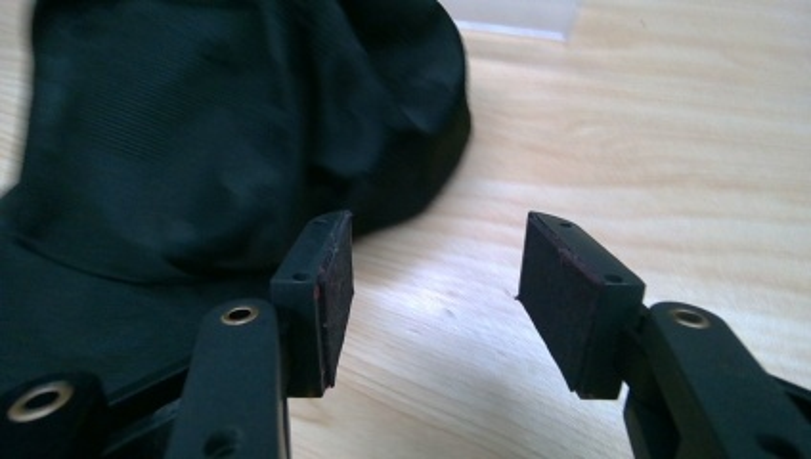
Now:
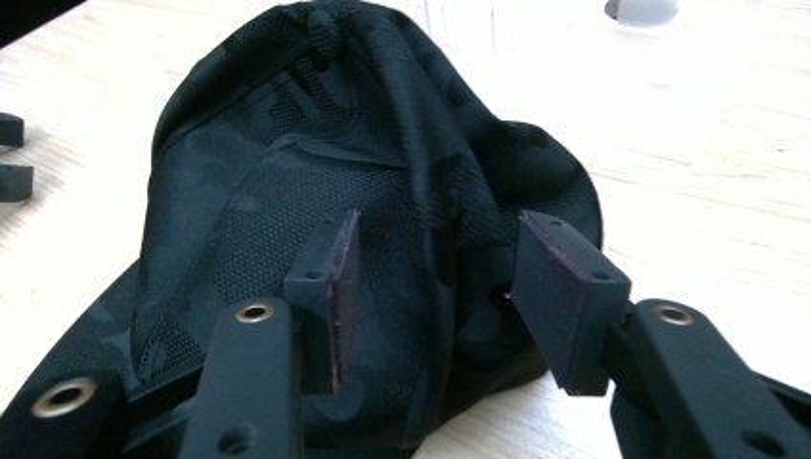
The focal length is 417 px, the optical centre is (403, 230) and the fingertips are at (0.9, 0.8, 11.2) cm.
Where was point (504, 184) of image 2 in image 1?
[364, 23]
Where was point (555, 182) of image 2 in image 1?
[417, 20]
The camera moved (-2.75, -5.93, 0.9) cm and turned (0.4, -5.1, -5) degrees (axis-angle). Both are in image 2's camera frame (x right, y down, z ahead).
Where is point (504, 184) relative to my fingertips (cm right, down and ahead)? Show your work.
In image 1: (364, 23)
Lens distortion: small
With the camera's turn undone = (364, 23) rotated by (-0.4, 5.1, 5) degrees = (419, 26)
Parallax in y = 26 - 184 = -158 px
Pixels from centre = 26 - 230 = -204 px
Depth = (focal length * move down - pixels from centre * move ahead) / parallax = (417 * (-5.93) - (-204) * 0.9) / (-158) = (-2472.81 - (-183.6)) / (-158) = -2289.21 / (-158) = 14.5 cm
Right of the camera = (x - centre x) * depth / focal length = (504 - 403) * 14.5 / 417 = 3.5 cm
Down from the camera = (y - centre y) * depth / focal length = (184 - 230) * 14.5 / 417 = -1.6 cm
Offset = (right, down, depth) - fingertips = (3.5, -1.6, 14.5) - (0.9, 0.8, 11.2) = (2.6, -2.4, 3.3) cm
Would closing now pinch that exact spot? no
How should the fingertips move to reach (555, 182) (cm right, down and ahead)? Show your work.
In image 1: (417, 20)
Lens distortion: small
With the camera's turn undone = (417, 20) rotated by (-0.4, 5.1, 5) degrees = (473, 25)
Parallax in y = 25 - 182 = -157 px
Pixels from centre = 25 - 230 = -205 px
Depth = (focal length * move down - pixels from centre * move ahead) / parallax = (417 * (-5.93) - (-205) * 0.9) / (-157) = (-2472.81 - (-184.5)) / (-157) = -2288.31 / (-157) = 14.6 cm
Right of the camera = (x - centre x) * depth / focal length = (555 - 403) * 14.6 / 417 = 5.3 cm
Down from the camera = (y - centre y) * depth / focal length = (182 - 230) * 14.6 / 417 = -1.7 cm
Offset = (right, down, depth) - fingertips = (5.3, -1.7, 14.6) - (0.9, 0.8, 11.2) = (4.4, -2.5, 3.4) cm
Would closing now pinch that exact spot? no
